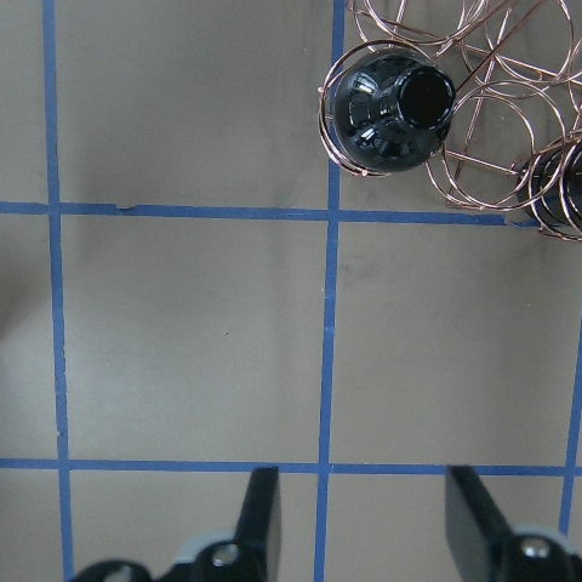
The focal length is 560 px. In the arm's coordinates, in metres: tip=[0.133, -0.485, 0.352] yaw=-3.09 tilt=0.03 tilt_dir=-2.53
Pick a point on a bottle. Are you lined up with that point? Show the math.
Bottle: pixel (392, 103)
Where the gripper would land: (324, 317)
Error right in the picture ≈ 0.025 m
Error up in the picture ≈ 0.131 m
Picture right, in the arm's axes = (cos(yaw), sin(yaw)) = (cos(-3.09), sin(-3.09)) = (-0.999, -0.052)
Picture up, in the arm's axes = (-sin(yaw), cos(yaw)) = (0.052, -0.999)
Move = error right × picture right + error up × picture up = 0.025 × (-0.999, -0.052) + 0.131 × (0.052, -0.999) = (-0.018, -0.132) m
New position = tip + move = (0.133, -0.485) + (-0.018, -0.132) = (0.115, -0.617) m
Distance to move = √((-0.018)² + (-0.132)²) = 0.133 m
Lined up (within 0.02 m)? 0.133 ≥ 0.02, so no
